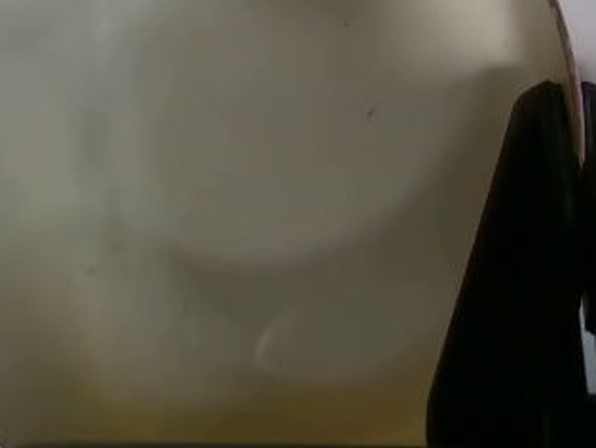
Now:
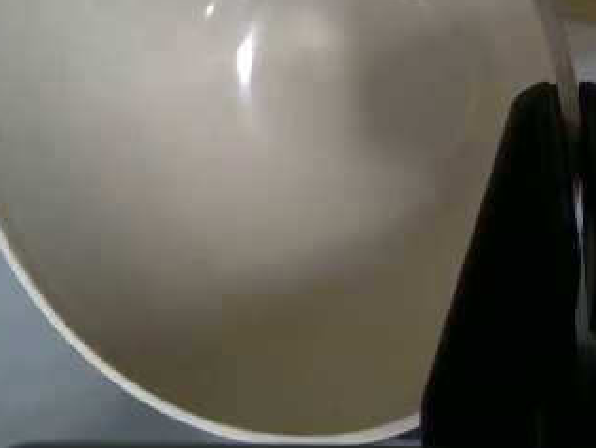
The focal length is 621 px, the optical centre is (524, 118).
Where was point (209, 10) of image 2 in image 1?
out of view
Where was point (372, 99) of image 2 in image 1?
out of view
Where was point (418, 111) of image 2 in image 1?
out of view
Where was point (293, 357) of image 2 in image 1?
out of view
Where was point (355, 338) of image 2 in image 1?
out of view
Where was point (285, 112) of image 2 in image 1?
out of view
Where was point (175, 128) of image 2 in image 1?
out of view
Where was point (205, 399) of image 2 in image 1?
out of view
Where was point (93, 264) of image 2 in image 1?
out of view
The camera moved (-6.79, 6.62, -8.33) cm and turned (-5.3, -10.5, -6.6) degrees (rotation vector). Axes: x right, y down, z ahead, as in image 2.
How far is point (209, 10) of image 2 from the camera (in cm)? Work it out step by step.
In image 1: out of view, so can't triangulate
Depth ≈ 18.1 cm
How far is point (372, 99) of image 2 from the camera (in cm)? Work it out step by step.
In image 1: out of view, so can't triangulate
Depth ≈ 18.7 cm
